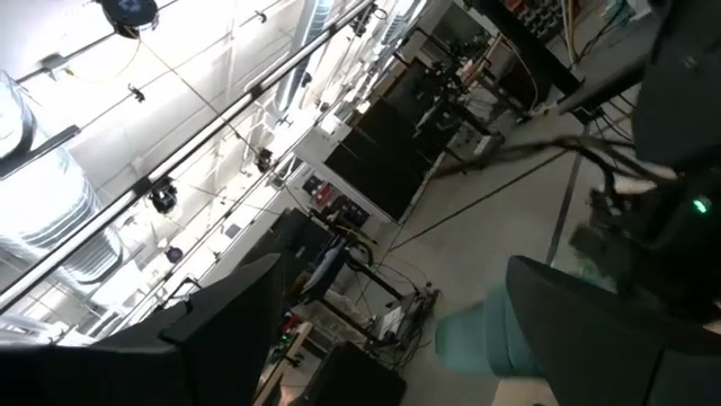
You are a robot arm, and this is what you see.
Point (219,256) is at a depth of 4.62 m.
Going straight from point (202,27) to point (223,388) covers 3.77 m.
From the lens, point (357,150) is about 5.22 m away.
In this image, the depth of point (473,178) is roughly 4.46 m.
